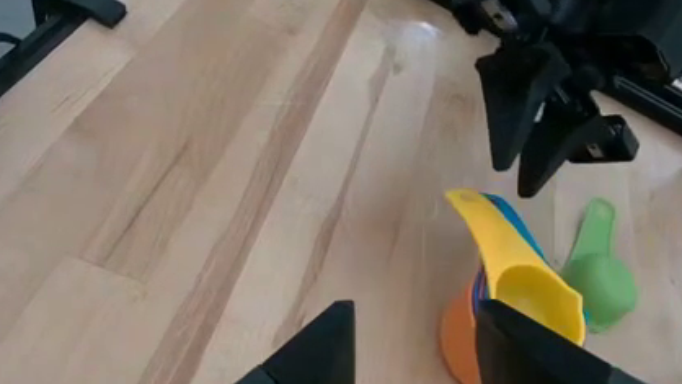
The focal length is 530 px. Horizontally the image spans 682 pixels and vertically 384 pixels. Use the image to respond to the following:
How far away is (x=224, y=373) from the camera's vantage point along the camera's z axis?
0.28 meters

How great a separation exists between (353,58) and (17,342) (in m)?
0.35

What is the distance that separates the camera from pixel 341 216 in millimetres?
379

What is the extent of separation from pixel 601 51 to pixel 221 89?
0.27 m

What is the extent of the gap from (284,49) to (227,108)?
9.5 cm

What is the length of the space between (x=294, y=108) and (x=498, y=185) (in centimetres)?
18.8

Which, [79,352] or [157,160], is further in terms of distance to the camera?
[157,160]

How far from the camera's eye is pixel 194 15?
453 millimetres

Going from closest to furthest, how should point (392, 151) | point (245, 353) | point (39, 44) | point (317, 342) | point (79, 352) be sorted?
point (317, 342) < point (79, 352) < point (245, 353) < point (39, 44) < point (392, 151)

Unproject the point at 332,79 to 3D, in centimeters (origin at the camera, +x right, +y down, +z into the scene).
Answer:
(-0.7, -9.7, 46.6)

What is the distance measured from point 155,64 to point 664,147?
559 millimetres

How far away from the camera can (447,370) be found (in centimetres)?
33.3

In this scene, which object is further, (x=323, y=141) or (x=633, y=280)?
(x=633, y=280)

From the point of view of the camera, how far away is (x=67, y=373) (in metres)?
0.26

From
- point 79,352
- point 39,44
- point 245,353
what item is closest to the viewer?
point 79,352

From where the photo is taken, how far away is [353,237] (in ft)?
1.22

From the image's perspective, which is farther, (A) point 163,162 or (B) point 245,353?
(A) point 163,162

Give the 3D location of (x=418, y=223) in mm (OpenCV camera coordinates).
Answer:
(59, 24, 401)

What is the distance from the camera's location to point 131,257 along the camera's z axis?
307 millimetres

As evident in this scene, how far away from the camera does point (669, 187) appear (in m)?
0.56

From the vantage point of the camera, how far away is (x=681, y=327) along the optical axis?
1.426ft

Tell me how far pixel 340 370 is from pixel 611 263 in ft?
1.29

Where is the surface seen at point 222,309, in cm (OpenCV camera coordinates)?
(-6.9, 6.8, 30.6)
